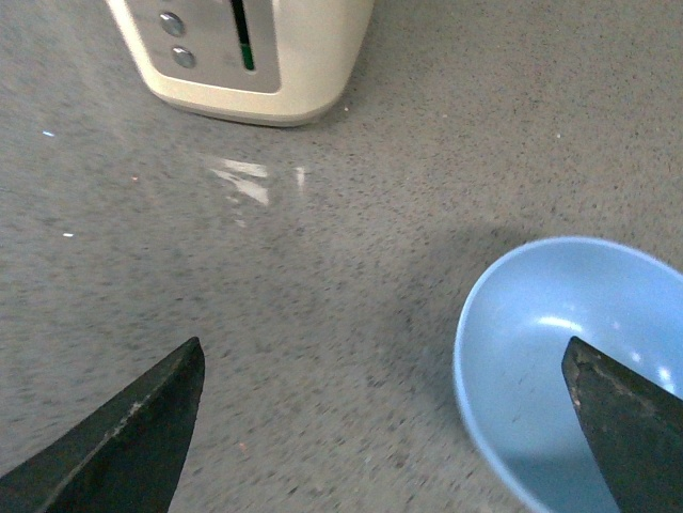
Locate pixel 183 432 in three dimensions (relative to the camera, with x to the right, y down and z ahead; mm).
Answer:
(-33, 36, 89)

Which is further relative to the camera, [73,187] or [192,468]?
[73,187]

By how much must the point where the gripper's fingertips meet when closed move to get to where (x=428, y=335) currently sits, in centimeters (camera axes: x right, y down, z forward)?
(4.1, 2.0, 14.3)

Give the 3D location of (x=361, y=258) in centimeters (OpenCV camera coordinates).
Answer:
(1.3, -0.3, 26.7)

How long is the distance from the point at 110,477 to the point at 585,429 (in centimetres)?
9.4

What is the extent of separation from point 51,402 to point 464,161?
0.295 meters

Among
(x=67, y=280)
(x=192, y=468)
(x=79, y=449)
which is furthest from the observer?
(x=67, y=280)

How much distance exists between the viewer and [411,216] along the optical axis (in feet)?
0.932

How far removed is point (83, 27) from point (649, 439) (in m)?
0.470

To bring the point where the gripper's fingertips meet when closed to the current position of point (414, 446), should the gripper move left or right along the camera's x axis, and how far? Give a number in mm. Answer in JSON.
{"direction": "right", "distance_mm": 29}

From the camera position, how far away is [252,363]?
23.3 cm

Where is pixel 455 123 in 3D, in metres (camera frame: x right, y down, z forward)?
(0.088, -0.108, 0.329)

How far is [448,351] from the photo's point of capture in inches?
9.47

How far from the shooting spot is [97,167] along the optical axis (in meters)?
0.295

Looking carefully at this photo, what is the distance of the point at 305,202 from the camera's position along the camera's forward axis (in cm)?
28.7

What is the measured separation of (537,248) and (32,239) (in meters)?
0.296

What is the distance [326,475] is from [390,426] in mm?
40

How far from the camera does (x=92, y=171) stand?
0.961 feet

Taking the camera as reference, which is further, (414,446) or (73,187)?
(73,187)

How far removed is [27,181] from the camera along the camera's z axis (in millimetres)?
287

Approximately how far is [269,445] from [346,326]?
75mm

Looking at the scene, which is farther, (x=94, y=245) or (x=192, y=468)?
(x=94, y=245)

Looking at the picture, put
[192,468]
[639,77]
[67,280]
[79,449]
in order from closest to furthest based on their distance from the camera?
[79,449]
[192,468]
[67,280]
[639,77]

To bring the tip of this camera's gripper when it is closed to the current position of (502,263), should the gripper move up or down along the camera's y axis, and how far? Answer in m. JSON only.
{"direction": "up", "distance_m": 0.021}

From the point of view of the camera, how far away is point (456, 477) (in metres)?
0.210

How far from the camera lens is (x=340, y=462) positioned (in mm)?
212

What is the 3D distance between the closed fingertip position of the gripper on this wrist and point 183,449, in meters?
0.048
